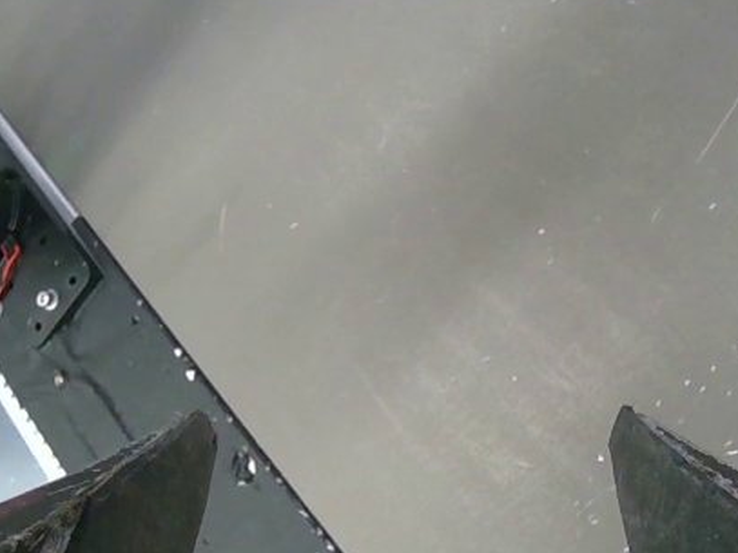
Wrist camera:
### Need to know how much deeper the spot at pixel (474, 17) is than the spot at pixel (713, 174). Round it.
7 cm

### Need to know how much deeper the spot at pixel (370, 17) is than the spot at pixel (553, 339). Round it.
7 cm

### Could you check if the spot at pixel (332, 457) is closer to the camera than 16 cm? True or false?
false

### Less than 60 cm from the camera: is that where the spot at pixel (374, 470) is? True or false?
true

